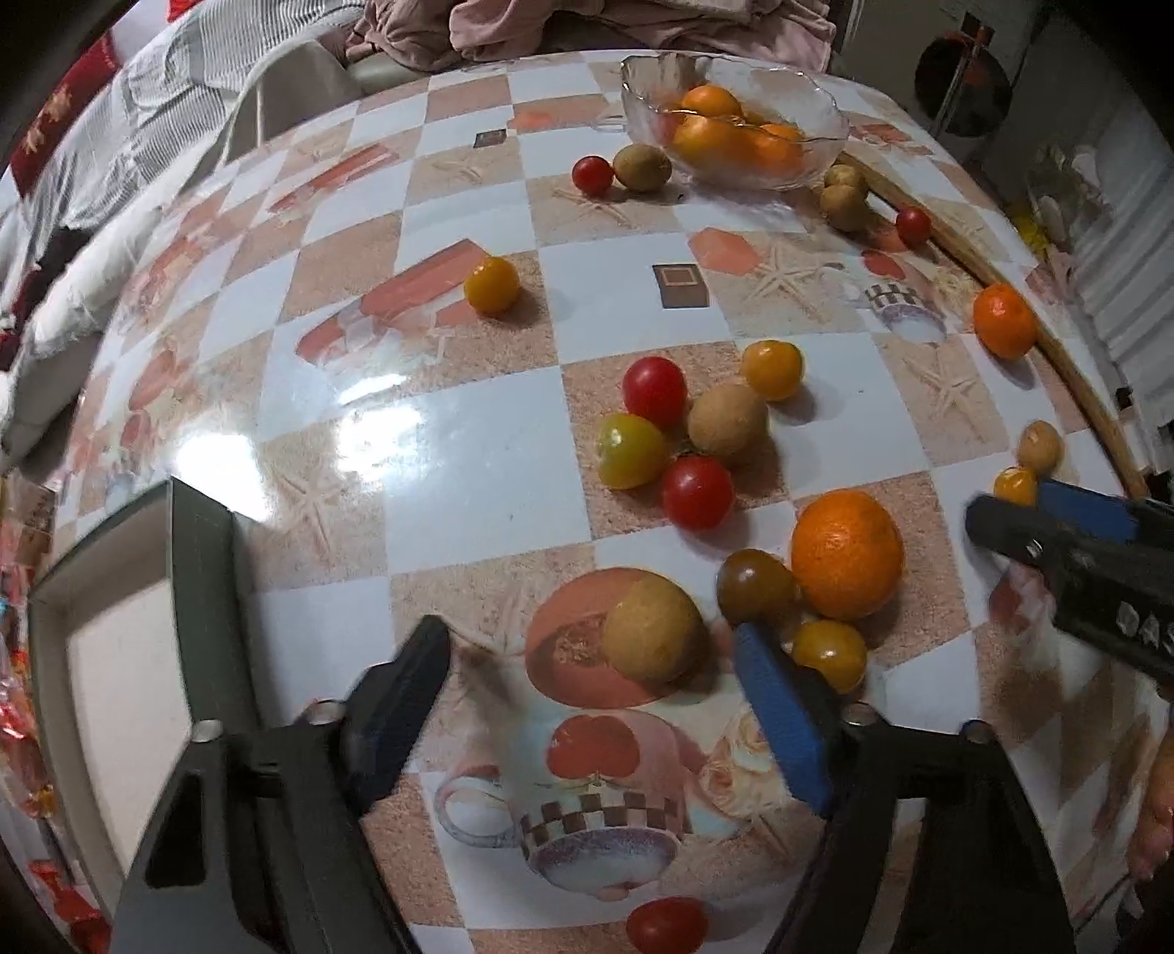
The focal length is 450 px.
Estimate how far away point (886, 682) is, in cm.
11.8
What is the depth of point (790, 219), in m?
0.18
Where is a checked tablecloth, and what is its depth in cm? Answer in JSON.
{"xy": [470, 441], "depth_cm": 14.8}
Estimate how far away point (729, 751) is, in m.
0.12
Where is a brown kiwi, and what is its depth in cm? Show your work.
Position in the image: (651, 628)
Endpoints: (622, 675), (691, 597)
Size in the image = sqrt((691 - 622)^2 + (675 - 597)^2) = 104 px
True size ≈ 2.7 cm
Depth = focal length * true size / size in the image = 450 * 2.7 / 104 = 11.7 cm
